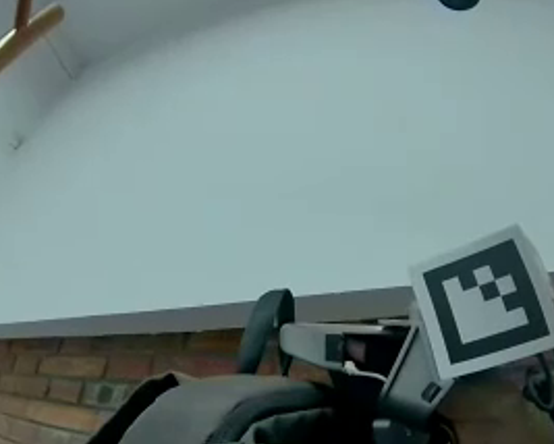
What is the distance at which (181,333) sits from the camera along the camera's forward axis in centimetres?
53.9

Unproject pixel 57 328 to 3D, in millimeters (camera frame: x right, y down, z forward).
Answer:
(-436, 196, 504)

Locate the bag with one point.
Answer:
(198, 415)

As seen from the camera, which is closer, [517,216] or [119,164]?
[517,216]

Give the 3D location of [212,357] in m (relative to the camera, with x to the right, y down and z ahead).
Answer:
(-0.110, 0.233, 0.494)

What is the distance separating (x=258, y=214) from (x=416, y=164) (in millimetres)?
255

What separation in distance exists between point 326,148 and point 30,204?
0.845 m

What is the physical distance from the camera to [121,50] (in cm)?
152.4

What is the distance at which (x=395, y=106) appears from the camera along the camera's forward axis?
1.897 ft

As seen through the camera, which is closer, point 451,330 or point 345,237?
point 451,330

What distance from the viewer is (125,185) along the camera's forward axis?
2.165 ft

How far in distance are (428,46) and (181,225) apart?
70.7 centimetres

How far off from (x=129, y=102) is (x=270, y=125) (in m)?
0.611

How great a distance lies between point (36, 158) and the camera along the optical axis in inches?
39.15

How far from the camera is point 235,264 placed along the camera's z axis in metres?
0.441

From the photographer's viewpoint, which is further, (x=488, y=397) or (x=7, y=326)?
(x=7, y=326)

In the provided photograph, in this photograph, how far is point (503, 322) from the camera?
5.11 inches

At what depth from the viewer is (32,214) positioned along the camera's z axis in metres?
0.740
